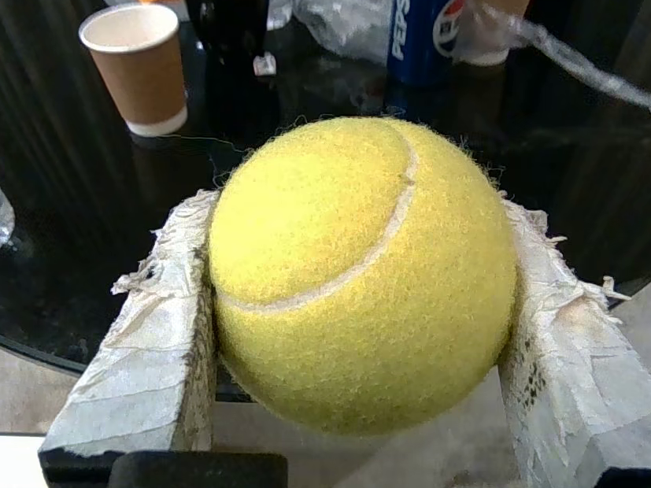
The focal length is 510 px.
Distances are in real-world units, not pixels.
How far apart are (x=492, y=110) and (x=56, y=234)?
0.407m

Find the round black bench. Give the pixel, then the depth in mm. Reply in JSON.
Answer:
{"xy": [40, 215], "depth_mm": 410}

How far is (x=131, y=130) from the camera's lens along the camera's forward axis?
47.7 cm

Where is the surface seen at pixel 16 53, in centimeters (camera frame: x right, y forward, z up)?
(-36.4, 57.3, 22.3)

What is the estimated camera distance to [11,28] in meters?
0.610

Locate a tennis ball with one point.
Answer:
[358,269]

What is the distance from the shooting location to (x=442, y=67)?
19.85 inches

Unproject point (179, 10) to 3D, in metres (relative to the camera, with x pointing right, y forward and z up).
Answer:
(-0.185, 0.625, 0.294)

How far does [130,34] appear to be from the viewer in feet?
1.480

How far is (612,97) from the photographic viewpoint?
1.629 ft

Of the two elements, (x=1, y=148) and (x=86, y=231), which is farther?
(x=1, y=148)

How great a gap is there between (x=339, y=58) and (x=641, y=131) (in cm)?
30.3

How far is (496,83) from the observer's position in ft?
1.693

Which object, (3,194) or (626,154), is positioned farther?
(626,154)

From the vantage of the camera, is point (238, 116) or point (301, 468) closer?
point (238, 116)

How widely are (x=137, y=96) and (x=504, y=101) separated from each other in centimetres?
34.7

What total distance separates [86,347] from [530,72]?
48.8 cm

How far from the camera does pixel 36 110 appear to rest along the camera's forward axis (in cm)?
50.2

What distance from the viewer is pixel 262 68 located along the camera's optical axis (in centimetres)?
53.1
